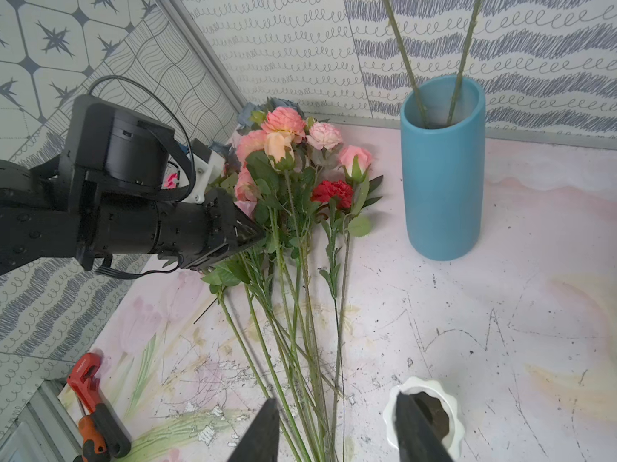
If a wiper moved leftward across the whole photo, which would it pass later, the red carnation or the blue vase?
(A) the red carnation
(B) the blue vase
(A)
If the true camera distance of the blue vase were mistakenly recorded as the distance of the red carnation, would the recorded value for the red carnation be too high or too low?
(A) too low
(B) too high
(A)
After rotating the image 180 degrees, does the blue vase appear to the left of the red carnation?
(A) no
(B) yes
(B)
